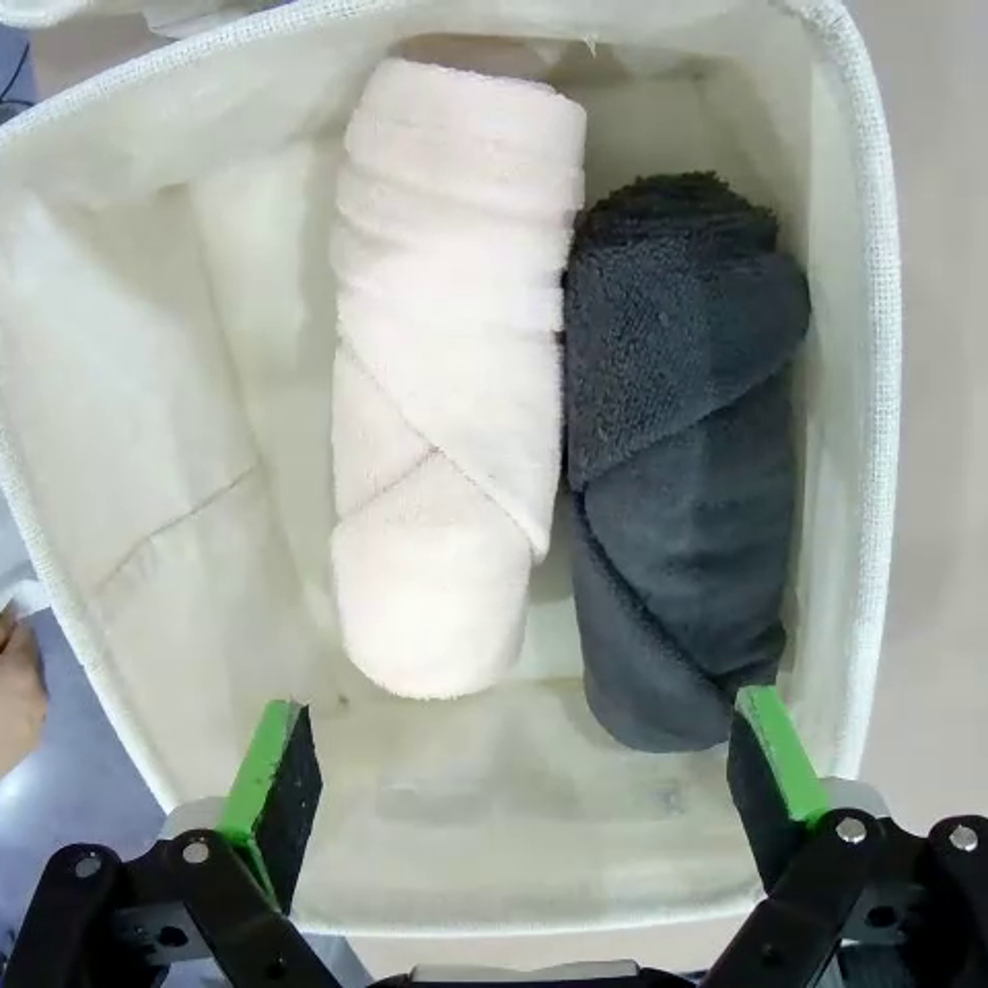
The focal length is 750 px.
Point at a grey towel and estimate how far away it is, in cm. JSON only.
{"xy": [688, 309], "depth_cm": 20.1}
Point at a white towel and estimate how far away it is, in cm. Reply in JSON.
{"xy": [460, 190], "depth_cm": 20.5}
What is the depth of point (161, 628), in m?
0.232
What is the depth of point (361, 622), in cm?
25.4
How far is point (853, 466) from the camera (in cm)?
16.5
